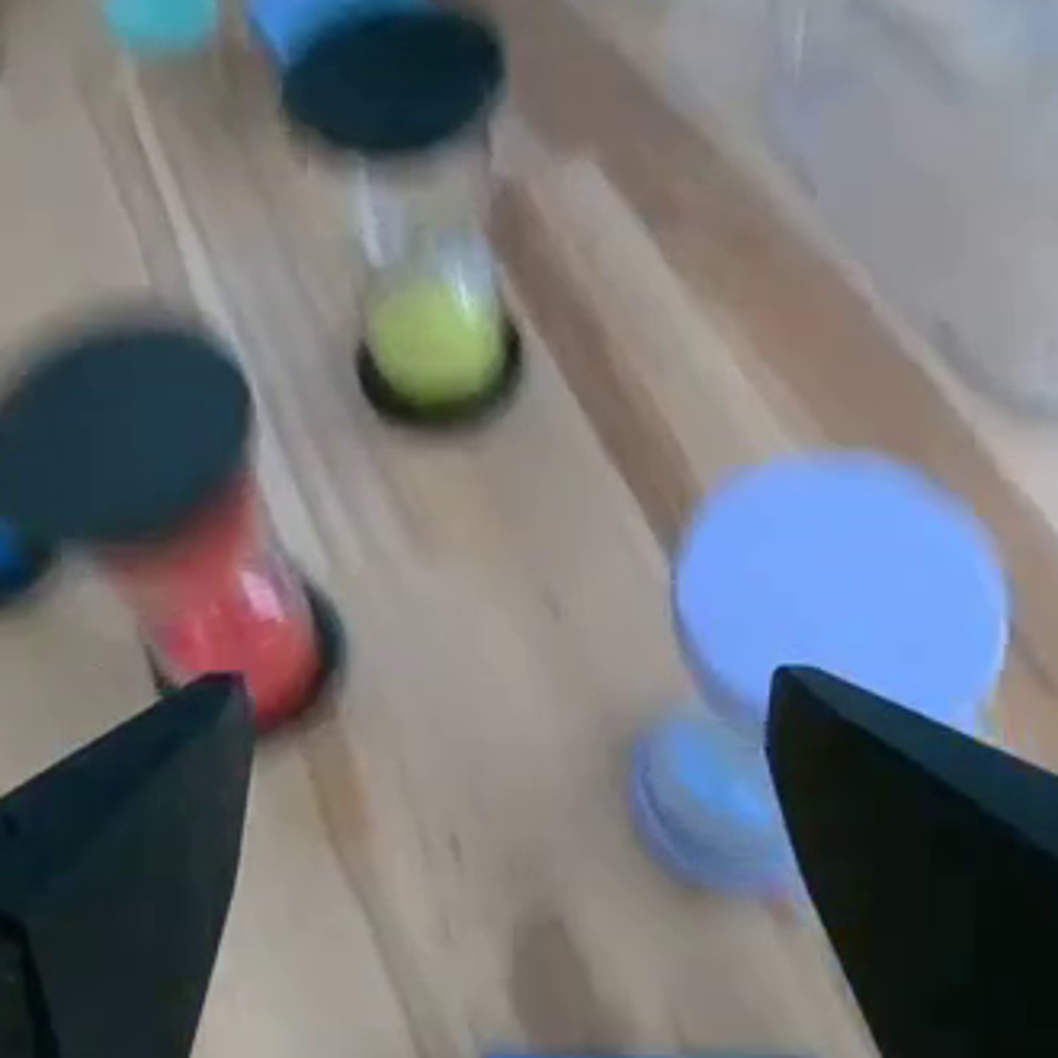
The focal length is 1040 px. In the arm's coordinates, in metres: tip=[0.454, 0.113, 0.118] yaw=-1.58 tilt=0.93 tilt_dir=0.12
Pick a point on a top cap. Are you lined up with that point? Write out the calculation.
Top cap: pixel (123, 418)
Where the gripper would land if lowered straight down: (584, 933)
Error right in the image: about -0.066 m
Error up in the image: about 0.062 m
Image right, in the arm's axes = (cos(yaw), sin(yaw)) = (cos(-1.58), sin(-1.58)) = (-0.009, -1.000)
Image up, in the arm's axes = (-sin(yaw), cos(yaw)) = (1.000, -0.009)
Move = error right * image right + error up * image up = -0.066 * (-0.009, -1.000) + 0.062 * (1.000, -0.009) = (0.063, 0.065) m
Target = tip + move = (0.454, 0.113) + (0.063, 0.065) = (0.517, 0.178) m
Distance to move = sqrt(0.063^2 + 0.065^2) = 0.091 m
Lined up (within 0.02 m)? 0.091 >= 0.02, so no
